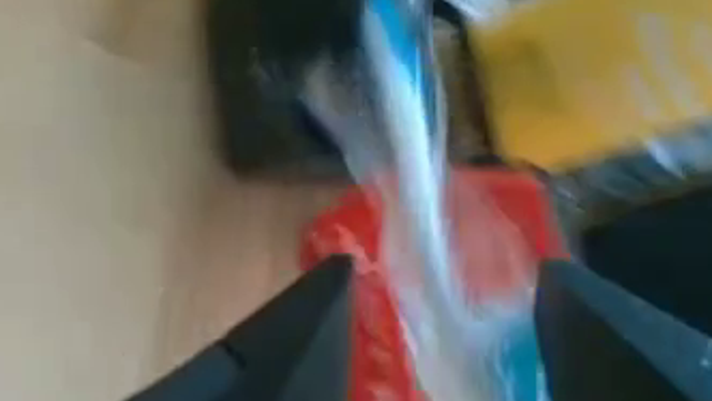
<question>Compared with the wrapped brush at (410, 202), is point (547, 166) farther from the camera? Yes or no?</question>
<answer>yes</answer>
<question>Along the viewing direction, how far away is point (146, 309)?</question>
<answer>about 9 inches</answer>
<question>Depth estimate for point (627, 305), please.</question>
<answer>about 3 inches</answer>
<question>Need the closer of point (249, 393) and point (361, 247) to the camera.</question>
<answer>point (249, 393)</answer>
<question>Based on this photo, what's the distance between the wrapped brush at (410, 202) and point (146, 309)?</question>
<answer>about 6 inches</answer>
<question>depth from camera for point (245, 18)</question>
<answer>about 10 inches</answer>
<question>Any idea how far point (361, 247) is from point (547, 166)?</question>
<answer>about 7 inches</answer>
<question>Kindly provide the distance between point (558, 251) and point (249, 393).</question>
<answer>about 13 inches</answer>
